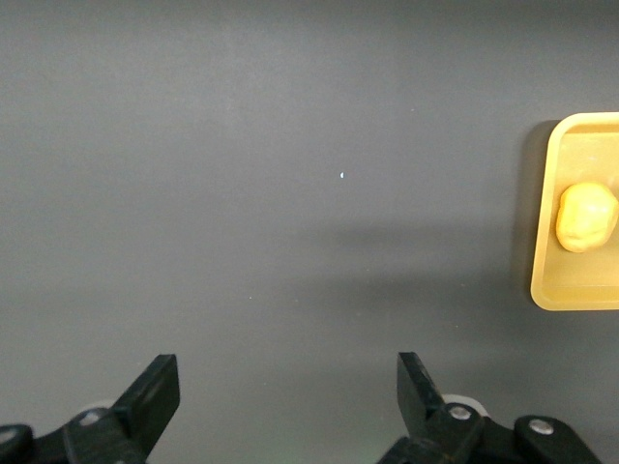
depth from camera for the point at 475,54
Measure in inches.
18.4 in
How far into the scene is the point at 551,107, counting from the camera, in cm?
48.2 cm
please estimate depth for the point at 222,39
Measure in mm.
466 mm
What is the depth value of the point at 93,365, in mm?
578 mm
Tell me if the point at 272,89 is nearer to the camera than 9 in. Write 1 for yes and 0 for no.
0
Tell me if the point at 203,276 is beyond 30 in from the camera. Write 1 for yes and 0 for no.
0
